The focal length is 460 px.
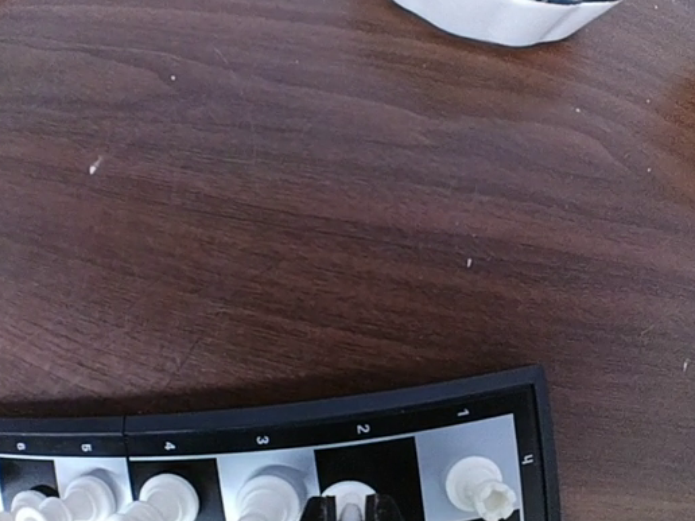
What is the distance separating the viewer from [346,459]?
0.432 feet

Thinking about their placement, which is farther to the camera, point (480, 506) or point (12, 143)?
point (12, 143)

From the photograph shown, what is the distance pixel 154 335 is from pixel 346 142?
104 mm

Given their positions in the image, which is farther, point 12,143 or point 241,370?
point 12,143

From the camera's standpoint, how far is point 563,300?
0.524 ft

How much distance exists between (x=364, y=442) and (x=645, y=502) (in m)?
0.123

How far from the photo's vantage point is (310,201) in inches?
6.66

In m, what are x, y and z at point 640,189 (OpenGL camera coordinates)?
(0.129, 0.032, -0.171)

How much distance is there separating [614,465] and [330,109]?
182mm

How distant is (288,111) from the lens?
0.586ft

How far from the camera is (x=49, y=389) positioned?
0.151 meters

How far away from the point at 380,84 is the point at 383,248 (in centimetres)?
7.2

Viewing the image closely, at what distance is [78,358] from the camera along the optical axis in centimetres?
15.5

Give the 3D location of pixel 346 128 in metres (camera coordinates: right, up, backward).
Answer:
(0.000, 0.052, -0.177)

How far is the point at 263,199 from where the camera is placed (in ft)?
0.555

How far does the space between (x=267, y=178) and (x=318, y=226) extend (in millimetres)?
28

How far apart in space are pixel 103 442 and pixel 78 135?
0.439 feet

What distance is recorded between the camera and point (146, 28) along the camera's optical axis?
192mm

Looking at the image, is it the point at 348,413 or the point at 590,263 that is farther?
the point at 590,263

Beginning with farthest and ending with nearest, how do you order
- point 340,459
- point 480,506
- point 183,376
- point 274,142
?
point 274,142
point 183,376
point 340,459
point 480,506

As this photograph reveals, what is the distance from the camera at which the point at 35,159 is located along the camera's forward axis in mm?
176

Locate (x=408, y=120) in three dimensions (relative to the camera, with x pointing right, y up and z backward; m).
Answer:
(0.025, 0.056, -0.177)

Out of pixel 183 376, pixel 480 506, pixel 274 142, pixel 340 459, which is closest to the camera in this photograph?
pixel 480 506
